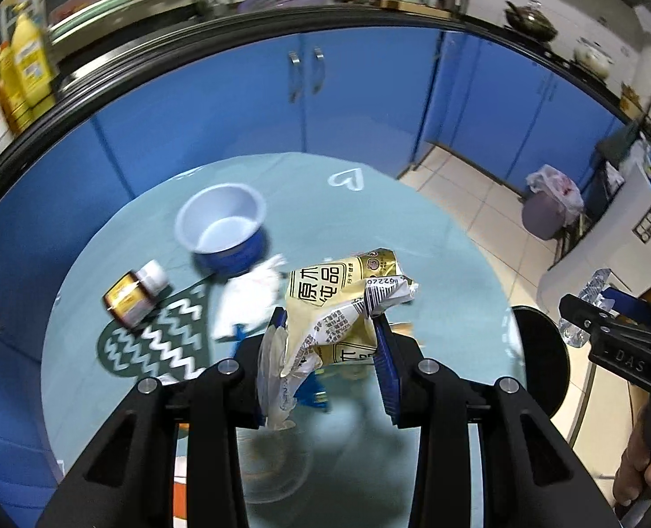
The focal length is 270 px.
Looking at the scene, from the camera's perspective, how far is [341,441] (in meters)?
0.181

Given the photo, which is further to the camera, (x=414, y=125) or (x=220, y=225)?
(x=414, y=125)

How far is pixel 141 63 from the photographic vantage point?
21.9 centimetres

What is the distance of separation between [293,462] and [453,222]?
303 mm

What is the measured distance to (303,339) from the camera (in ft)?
0.334

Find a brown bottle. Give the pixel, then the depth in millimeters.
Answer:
(133, 295), 202 millimeters

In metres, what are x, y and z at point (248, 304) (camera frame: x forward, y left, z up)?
(0.220, 0.063, -0.034)

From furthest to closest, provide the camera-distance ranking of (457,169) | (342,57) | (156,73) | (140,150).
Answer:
(457,169)
(342,57)
(140,150)
(156,73)

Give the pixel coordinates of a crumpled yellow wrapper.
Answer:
(338, 308)

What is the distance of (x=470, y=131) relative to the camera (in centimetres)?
120.6

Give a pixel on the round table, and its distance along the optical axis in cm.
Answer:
(418, 233), 29.3 cm

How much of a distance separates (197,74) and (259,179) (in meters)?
0.191

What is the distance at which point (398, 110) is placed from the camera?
819mm

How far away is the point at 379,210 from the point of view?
311 mm

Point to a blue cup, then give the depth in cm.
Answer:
(222, 233), 27.8 cm

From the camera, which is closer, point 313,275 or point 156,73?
point 313,275

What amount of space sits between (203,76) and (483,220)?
1240mm

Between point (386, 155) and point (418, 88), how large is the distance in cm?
30.0

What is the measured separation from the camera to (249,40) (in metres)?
0.305

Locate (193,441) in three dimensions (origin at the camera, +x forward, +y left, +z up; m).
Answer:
(0.048, 0.030, -0.041)

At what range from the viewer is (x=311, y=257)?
10.77 inches

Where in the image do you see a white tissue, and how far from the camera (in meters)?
(249, 299), 0.221 meters
